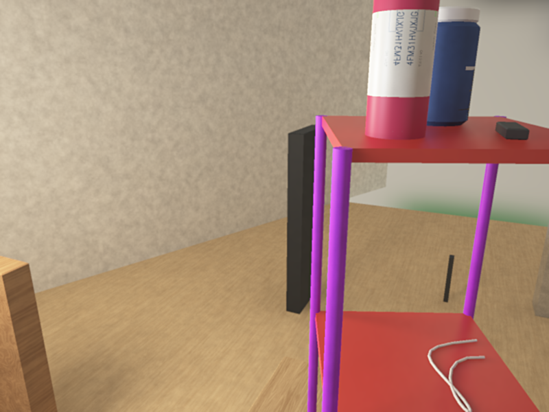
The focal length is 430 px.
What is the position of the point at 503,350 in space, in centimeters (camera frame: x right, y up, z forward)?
(132.9, -83.9, 251.2)

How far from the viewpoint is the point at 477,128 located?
0.495 m

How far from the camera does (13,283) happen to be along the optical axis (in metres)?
1.506

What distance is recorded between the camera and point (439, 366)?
58.0 cm

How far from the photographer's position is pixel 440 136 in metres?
0.434

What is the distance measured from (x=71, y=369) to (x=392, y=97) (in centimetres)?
249.9

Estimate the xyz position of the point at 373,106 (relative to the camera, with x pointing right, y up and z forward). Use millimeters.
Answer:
(97, 97, 424)

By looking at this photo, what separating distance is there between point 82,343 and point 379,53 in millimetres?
2675

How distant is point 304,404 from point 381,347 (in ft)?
1.375

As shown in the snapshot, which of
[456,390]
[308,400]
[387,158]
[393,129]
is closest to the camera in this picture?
[387,158]

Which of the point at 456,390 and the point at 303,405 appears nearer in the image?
the point at 456,390

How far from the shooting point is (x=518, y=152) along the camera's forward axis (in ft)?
1.220

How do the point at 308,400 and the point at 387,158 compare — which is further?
the point at 308,400

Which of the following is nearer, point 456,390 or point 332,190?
point 332,190

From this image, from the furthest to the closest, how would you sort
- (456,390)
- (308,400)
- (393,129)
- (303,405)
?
(303,405)
(308,400)
(456,390)
(393,129)

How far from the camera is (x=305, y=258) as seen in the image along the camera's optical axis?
9.293 ft

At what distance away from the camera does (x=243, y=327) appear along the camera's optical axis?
2735 millimetres

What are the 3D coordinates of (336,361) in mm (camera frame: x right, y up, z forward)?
(62, -156, 435)

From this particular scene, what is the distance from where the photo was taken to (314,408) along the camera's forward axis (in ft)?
2.510

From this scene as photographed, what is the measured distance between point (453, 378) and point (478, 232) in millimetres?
221

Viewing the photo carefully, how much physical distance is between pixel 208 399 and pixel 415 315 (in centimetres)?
173.4

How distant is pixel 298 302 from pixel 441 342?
2.261 meters

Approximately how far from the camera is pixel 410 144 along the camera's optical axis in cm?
39.3
